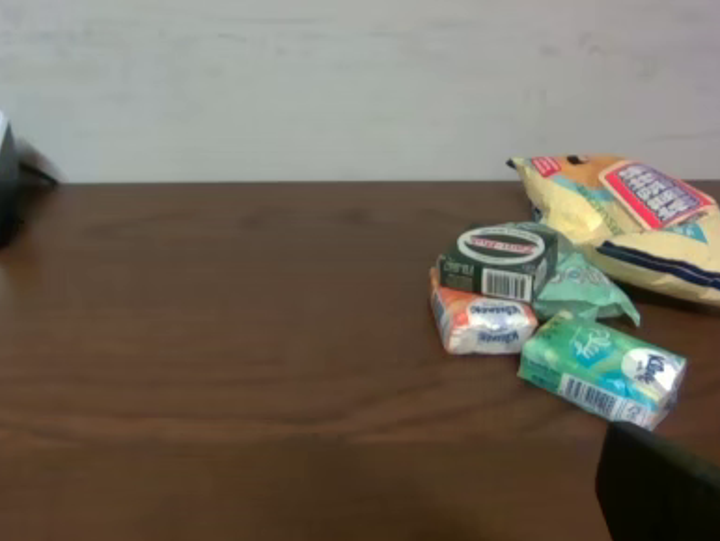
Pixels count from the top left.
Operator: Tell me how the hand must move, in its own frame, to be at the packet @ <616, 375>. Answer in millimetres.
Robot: You'd move 184 millimetres right, 113 millimetres down and 201 millimetres forward.
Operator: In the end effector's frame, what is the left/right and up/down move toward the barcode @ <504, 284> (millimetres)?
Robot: Move 146 millimetres right and 95 millimetres down.
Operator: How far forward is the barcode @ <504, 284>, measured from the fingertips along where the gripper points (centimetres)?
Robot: About 27.6 centimetres, forward only.
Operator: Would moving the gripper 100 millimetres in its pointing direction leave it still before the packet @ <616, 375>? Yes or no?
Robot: yes
